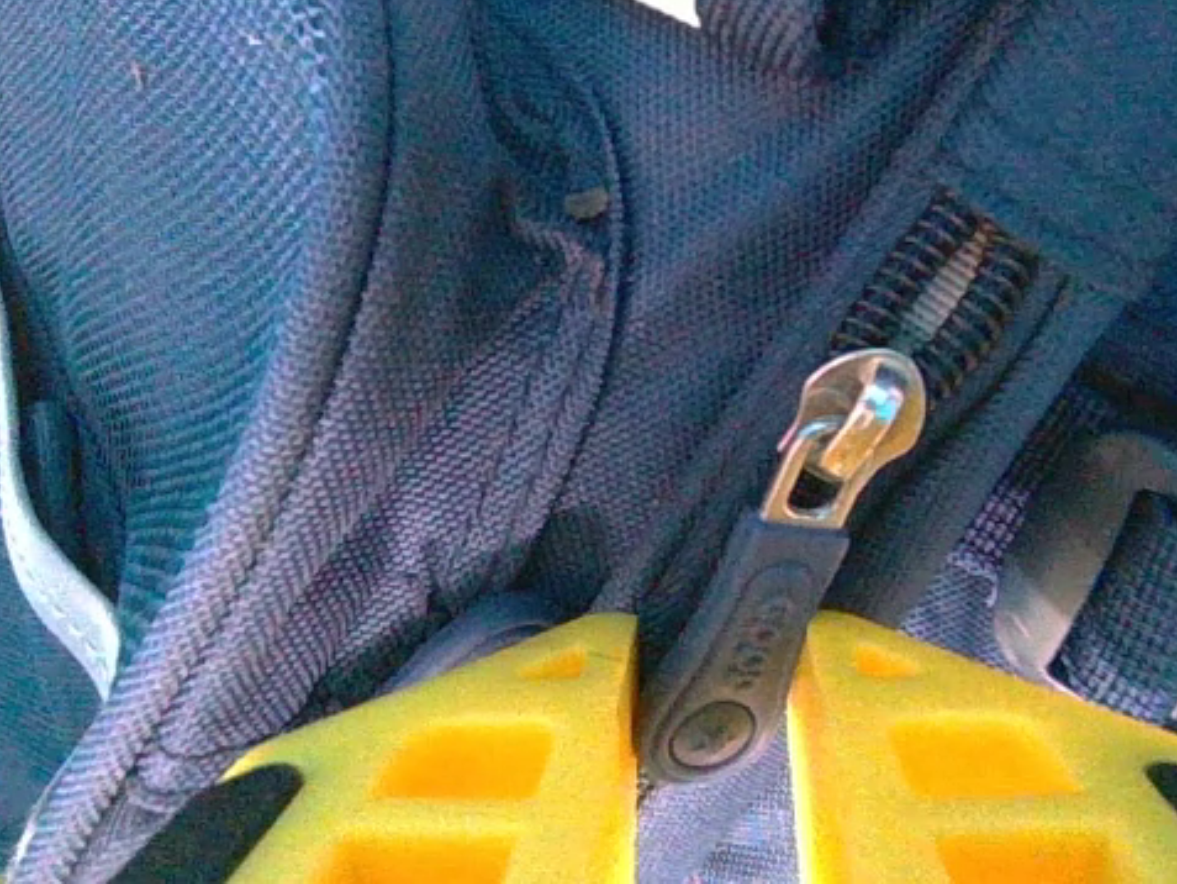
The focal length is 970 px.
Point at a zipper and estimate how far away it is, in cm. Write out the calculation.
Position in the image: (941, 297)
Endpoints: (661, 780), (985, 217)
Size in the image = √((985 - 661)² + (780 - 217)²) = 650 px
Real size ≈ 5.6 cm
Distance = focal length · real size / size in the image = 970 · 5.6 / 650 = 8.4 cm
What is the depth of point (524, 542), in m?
0.09
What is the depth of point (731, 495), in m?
0.08
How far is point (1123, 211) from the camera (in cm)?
7.2
